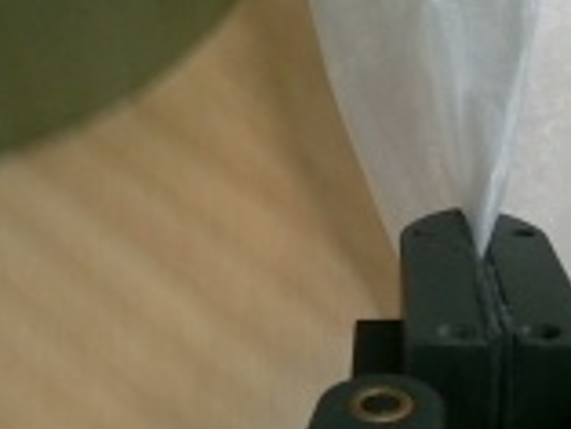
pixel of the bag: <485, 70>
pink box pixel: No pink box in view.
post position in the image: Not in the image.
